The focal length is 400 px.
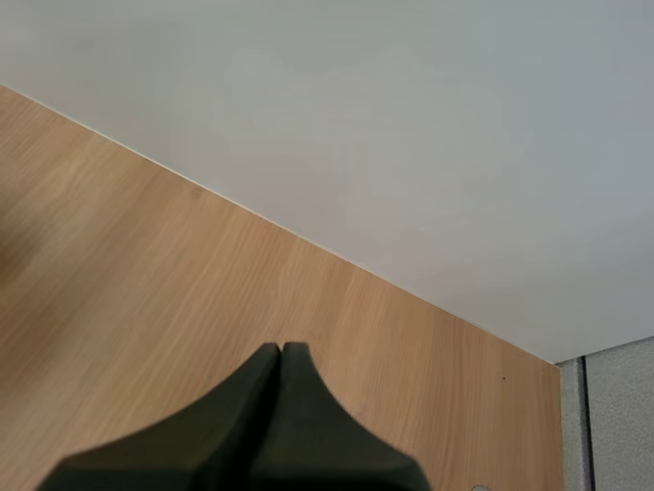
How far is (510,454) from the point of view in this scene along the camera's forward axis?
0.459m

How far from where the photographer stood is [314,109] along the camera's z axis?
33.7cm

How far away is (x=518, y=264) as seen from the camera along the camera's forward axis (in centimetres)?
41.0

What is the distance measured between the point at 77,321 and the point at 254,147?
0.769 ft

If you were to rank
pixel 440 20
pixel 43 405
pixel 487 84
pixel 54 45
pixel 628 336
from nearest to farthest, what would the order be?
1. pixel 440 20
2. pixel 487 84
3. pixel 43 405
4. pixel 54 45
5. pixel 628 336

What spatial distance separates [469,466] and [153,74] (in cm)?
51.7

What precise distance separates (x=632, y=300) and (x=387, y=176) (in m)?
0.284

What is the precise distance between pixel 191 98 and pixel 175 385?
0.885 feet

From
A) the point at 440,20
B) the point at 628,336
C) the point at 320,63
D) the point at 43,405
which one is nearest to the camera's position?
the point at 440,20

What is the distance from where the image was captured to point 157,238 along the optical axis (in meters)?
0.428

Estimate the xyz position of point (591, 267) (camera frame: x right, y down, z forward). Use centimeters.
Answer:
(25.5, 1.7, 38.3)

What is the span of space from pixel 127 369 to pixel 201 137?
23.7 cm

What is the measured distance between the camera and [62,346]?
13.83 inches

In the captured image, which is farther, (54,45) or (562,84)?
(54,45)

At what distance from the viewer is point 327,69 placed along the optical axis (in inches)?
11.90

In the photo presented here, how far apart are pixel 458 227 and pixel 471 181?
6.3 centimetres

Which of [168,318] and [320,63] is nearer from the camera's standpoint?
[320,63]

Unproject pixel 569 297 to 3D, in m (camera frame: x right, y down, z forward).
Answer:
(0.261, 0.052, 0.427)

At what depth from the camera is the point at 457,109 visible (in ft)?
0.970

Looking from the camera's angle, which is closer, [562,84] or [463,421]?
[562,84]

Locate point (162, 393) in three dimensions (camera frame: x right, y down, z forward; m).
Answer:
(-0.154, 0.133, 0.363)

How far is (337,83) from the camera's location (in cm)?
31.0

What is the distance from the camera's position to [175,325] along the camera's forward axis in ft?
1.295
